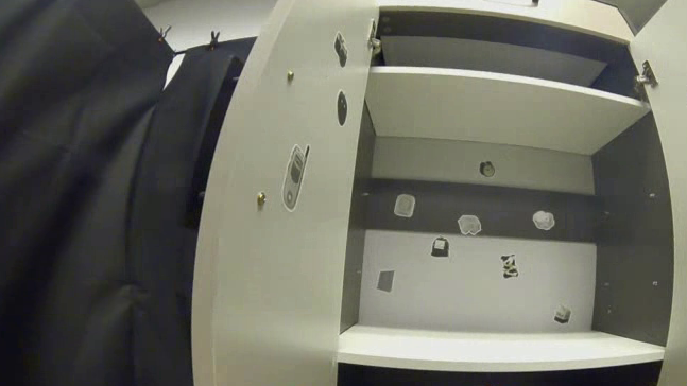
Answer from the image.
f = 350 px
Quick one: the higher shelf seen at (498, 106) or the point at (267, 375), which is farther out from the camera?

higher shelf seen at (498, 106)

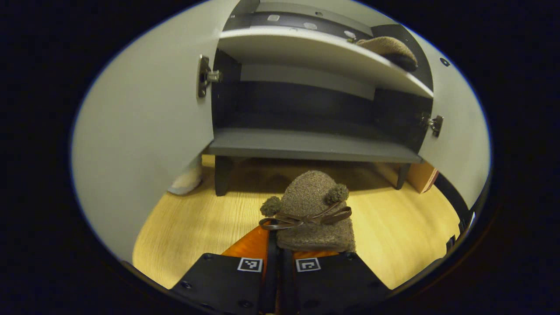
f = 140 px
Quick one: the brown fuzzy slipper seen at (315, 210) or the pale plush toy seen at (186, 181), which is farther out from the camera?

pale plush toy

